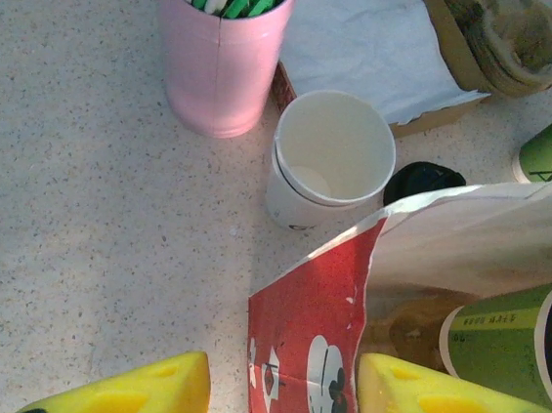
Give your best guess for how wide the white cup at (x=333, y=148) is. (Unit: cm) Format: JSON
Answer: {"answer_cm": 8.7}
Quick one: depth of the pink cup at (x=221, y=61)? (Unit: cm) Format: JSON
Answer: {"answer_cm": 27.9}
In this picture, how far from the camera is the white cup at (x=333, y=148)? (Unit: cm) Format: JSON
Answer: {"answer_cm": 32.5}
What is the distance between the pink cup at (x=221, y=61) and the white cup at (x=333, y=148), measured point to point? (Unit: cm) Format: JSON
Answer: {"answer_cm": 11.4}
